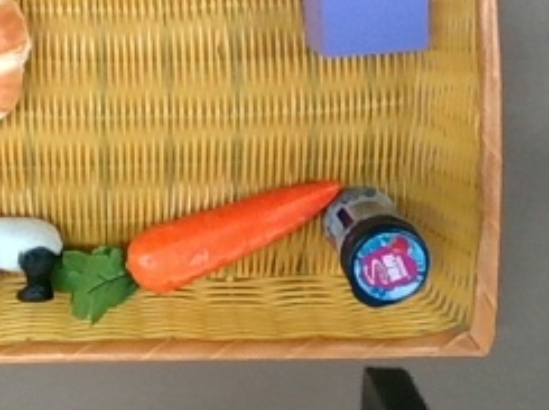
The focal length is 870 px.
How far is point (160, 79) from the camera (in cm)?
56.1
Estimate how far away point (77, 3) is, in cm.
55.5
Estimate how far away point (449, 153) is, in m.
0.53
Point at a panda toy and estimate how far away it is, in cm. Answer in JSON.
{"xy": [1, 243], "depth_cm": 54.7}
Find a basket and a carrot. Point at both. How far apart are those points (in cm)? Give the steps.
Basket: at (180, 97), depth ≈ 56.3 cm
Carrot: at (180, 249), depth ≈ 54.2 cm
Difference in the image plane ≈ 9.5 cm
Depth difference = 56.3 − 54.2 = 2.1 cm
Total distance = √(difference in the image plane² + depth difference²) = √(9.5² + 2.1²) = 9.7 cm
